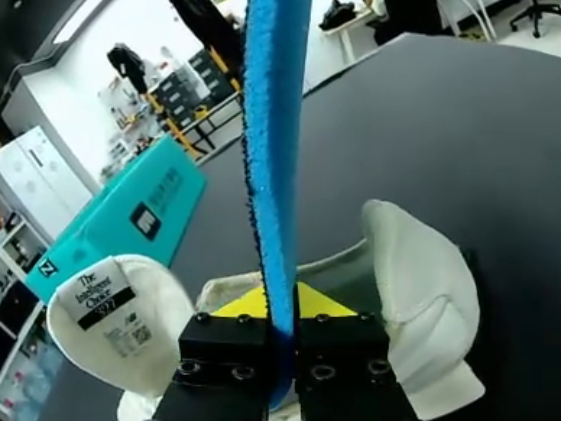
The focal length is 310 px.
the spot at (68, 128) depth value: 2.79 meters
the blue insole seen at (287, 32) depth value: 0.05 meters
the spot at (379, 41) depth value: 2.38 meters
